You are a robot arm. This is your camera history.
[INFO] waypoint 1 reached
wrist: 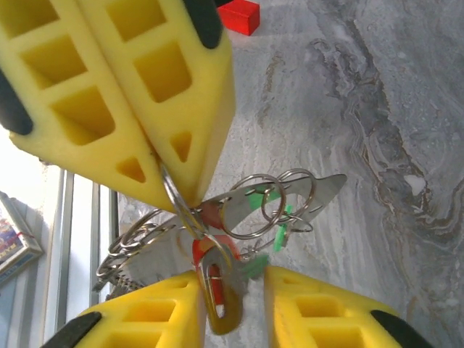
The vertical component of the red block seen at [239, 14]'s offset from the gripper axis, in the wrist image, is 10 cm up.
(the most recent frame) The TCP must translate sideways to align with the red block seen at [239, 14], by 1 cm to the right.
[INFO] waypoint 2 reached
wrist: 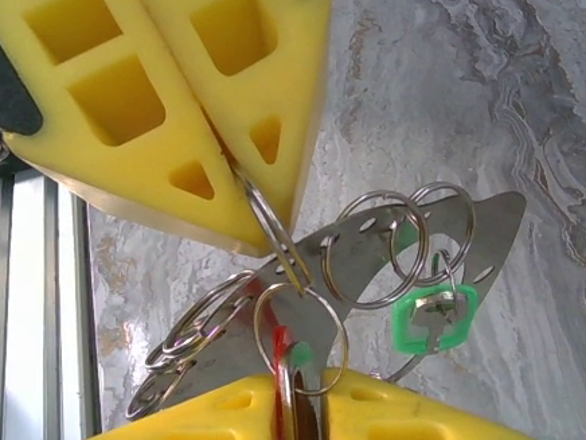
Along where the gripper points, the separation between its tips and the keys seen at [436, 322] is 3 cm.
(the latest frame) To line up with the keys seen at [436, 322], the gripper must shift right.
